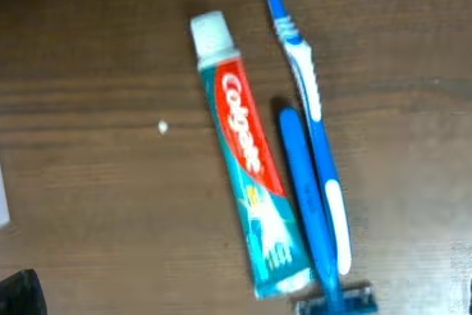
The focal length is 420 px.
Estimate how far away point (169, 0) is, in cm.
21.2
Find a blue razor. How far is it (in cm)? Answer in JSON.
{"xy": [316, 246], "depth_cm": 20.8}
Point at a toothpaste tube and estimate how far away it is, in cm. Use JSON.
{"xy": [246, 169], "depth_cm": 20.1}
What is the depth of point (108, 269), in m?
0.233
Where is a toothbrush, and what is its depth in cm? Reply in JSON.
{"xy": [303, 80], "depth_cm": 20.0}
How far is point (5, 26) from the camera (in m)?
0.222
